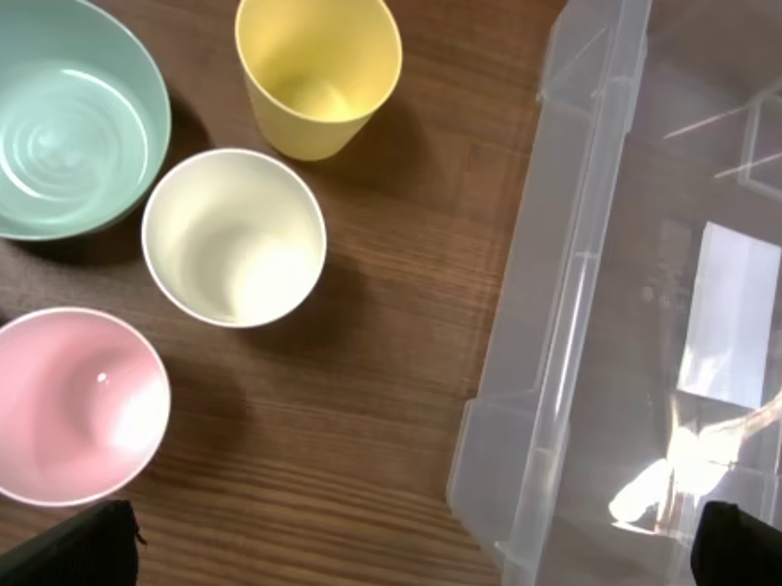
<question>Width across the cream cup @ (234, 233), please.
[a] 4.0 cm [b] 15.1 cm [c] 29.2 cm [d] 7.8 cm</question>
<answer>[d]</answer>
<question>Estimate the distance that separates the cream cup @ (234, 233) and the pink cup @ (65, 404).
[a] 12.3 cm [b] 24.4 cm [c] 3.2 cm [d] 6.2 cm</question>
<answer>[a]</answer>
<question>How far is the yellow cup @ (314, 72) located from the mint bowl @ (24, 117)?
[a] 3.7 cm [b] 7.6 cm [c] 32.5 cm [d] 15.7 cm</question>
<answer>[d]</answer>
